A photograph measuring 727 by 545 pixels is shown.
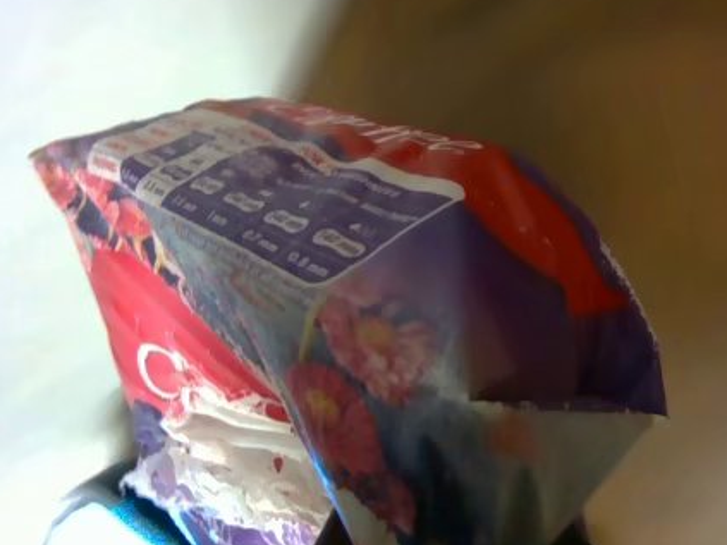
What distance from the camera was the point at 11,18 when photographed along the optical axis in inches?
9.00

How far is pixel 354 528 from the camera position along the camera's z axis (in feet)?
0.201

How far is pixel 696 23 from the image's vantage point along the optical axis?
0.196 meters

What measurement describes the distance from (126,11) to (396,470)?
0.253 metres

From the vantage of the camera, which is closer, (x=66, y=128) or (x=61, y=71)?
(x=61, y=71)

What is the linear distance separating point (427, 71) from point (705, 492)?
0.748 feet

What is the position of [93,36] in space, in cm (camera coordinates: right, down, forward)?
(-11.2, -9.9, 25.0)

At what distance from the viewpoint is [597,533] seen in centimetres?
24.5

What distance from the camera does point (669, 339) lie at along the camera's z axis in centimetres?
21.5

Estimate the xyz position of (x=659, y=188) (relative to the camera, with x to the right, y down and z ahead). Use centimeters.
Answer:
(11.9, -3.4, 21.1)

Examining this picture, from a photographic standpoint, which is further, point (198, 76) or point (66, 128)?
point (198, 76)

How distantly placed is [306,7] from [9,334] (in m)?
0.254

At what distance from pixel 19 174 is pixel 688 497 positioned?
33.1cm

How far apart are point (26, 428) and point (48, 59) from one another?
29.1 cm

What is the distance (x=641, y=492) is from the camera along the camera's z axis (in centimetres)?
23.0

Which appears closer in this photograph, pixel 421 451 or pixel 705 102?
pixel 421 451

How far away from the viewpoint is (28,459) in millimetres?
457

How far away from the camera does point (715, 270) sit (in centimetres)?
20.1

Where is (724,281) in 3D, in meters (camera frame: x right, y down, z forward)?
(0.139, 0.003, 0.200)

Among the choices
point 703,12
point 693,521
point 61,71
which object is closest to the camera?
point 703,12

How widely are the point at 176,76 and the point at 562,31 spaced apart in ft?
0.605

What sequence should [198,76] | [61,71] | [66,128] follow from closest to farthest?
[61,71] → [66,128] → [198,76]

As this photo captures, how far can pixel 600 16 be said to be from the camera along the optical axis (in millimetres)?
218
